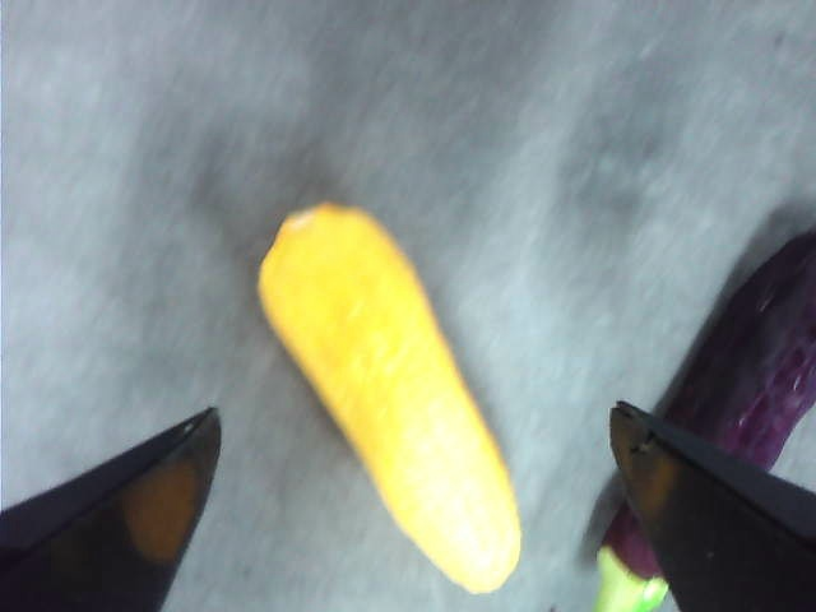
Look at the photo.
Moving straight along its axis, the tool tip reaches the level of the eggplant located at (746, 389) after 2.8 inches.
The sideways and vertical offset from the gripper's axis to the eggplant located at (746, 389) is 4.7 inches to the right and 1.2 inches down.
